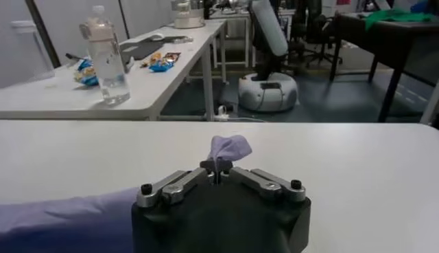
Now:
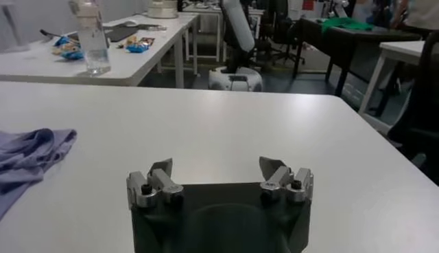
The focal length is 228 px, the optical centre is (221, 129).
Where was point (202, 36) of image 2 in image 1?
[230, 41]
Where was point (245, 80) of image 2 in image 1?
[279, 87]
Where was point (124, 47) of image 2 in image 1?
[148, 65]
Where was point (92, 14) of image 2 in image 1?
[106, 37]
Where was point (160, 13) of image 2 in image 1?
[187, 23]
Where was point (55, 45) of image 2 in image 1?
[78, 69]
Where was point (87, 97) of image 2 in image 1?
[97, 141]
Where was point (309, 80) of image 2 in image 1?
[349, 82]
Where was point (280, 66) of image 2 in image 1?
[315, 67]
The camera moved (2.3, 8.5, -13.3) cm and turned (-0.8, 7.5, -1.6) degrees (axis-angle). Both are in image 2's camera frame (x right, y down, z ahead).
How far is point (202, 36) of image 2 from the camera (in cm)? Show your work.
Match in image 1: (230, 41)
Lens distortion: small
With the camera's turn undone = (230, 41) rotated by (0.8, -7.5, 1.6) degrees = (203, 37)
Parallax in x = 203 - 202 = 1 px, too small to triangulate
Depth: about 501.9 cm
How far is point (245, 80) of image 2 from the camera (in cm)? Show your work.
Match in image 1: (279, 87)
Lens distortion: small
With the camera's turn undone = (279, 87) rotated by (0.8, -7.5, 1.6) degrees = (249, 86)
Parallax in y = 86 - 80 = 6 px, too small to triangulate
Depth: about 226.5 cm
